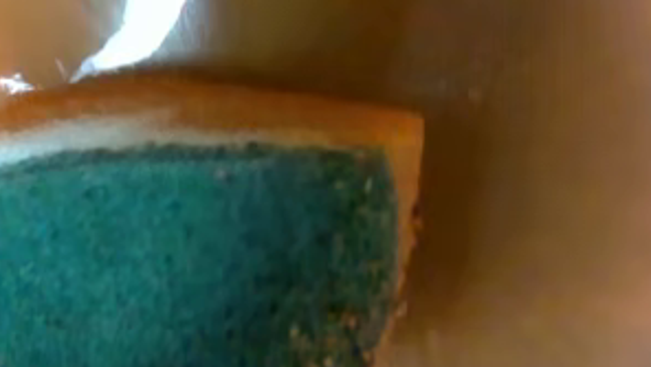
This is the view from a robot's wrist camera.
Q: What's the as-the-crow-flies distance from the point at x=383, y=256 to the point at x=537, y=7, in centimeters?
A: 4.0 cm or so.
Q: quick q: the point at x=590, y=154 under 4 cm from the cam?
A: Nope.
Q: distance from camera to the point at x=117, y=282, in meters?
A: 0.066 m, roughly.
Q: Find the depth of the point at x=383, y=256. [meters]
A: I'd estimate 0.076 m.
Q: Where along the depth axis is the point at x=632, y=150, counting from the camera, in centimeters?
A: It's roughly 10.2 cm from the lens.
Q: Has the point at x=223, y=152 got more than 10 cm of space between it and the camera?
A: Nope.
